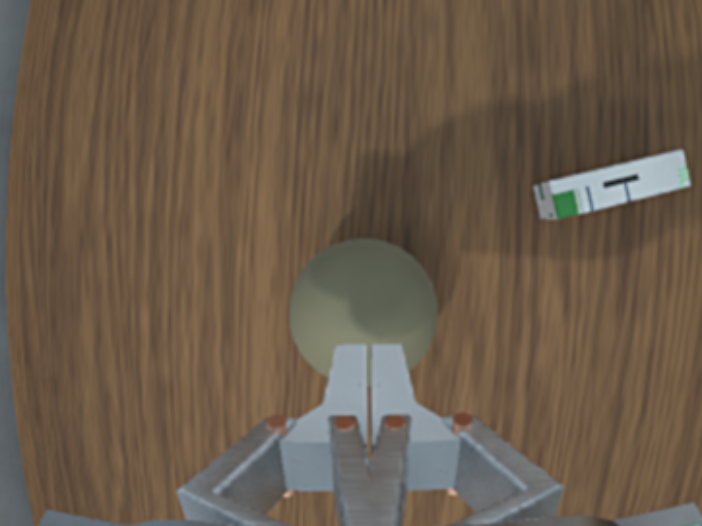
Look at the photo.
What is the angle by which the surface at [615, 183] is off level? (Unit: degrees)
0 degrees
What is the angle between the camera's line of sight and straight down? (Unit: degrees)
11 degrees
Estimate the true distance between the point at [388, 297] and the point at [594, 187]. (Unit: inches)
3.3 in
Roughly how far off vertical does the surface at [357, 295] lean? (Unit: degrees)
67 degrees
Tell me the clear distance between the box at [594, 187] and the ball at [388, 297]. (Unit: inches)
2.0 in
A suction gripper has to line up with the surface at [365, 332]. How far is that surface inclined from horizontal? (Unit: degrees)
11 degrees
